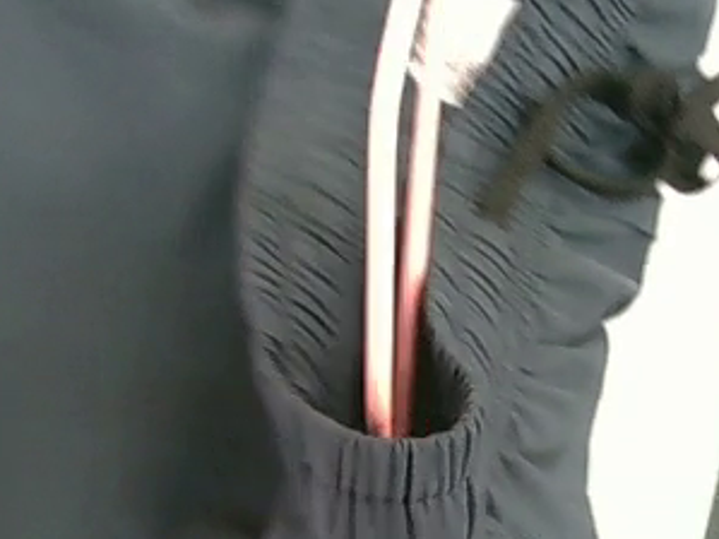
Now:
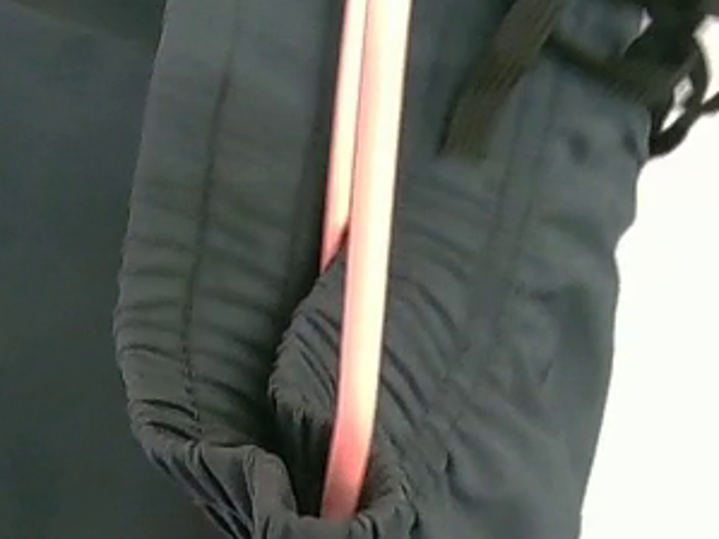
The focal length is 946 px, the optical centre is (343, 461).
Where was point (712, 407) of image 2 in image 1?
[642, 350]
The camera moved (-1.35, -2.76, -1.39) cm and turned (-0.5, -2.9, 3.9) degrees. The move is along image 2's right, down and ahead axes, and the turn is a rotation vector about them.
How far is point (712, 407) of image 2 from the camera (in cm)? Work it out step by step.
In image 1: (642, 350)
Lens distortion: small
Corrected for the turn = (642, 350) rotated by (0.5, 2.9, -3.9) degrees = (687, 318)
Disparity in y = 318 - 407 = -89 px
Pixels from centre = 318 - 461 = -143 px
Depth = (focal length * move down - pixels from centre * move ahead) / disparity = (946 * (-2.76) - (-143) * (-1.39)) / (-89) = (-2610.96 - 198.77) / (-89) = -2809.73 / (-89) = 31.6 cm
